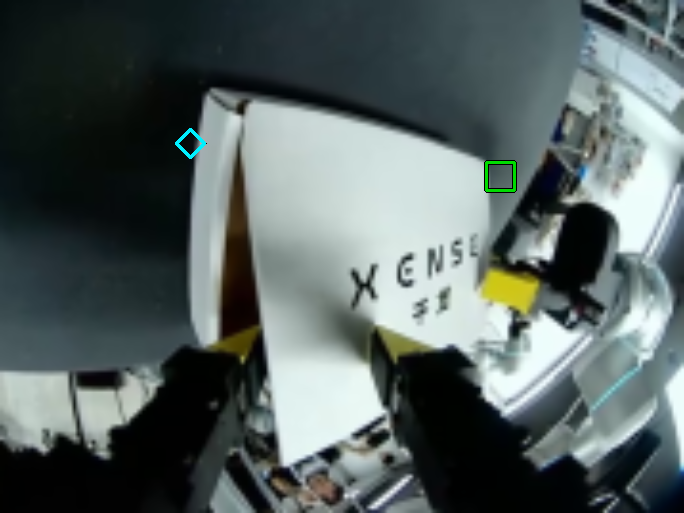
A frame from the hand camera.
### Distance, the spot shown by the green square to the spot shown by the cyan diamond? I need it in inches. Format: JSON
{"value_in": 15.8}

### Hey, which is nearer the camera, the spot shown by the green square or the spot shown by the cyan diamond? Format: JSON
{"value": "spot shown by the cyan diamond"}

